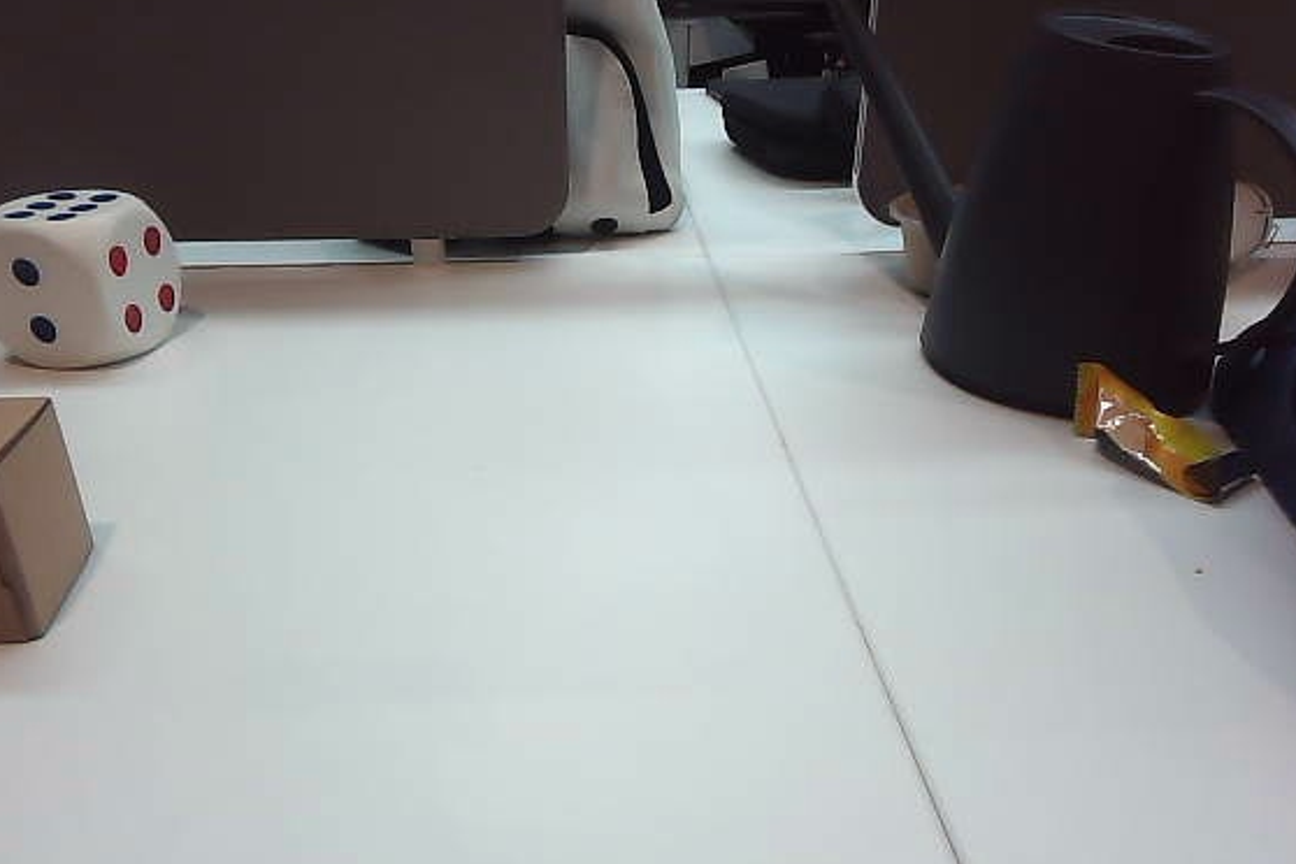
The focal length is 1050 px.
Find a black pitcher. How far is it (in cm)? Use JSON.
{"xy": [1092, 210], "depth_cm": 48.7}
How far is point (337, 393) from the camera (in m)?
0.564
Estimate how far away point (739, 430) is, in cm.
51.8
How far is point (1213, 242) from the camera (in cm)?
49.6
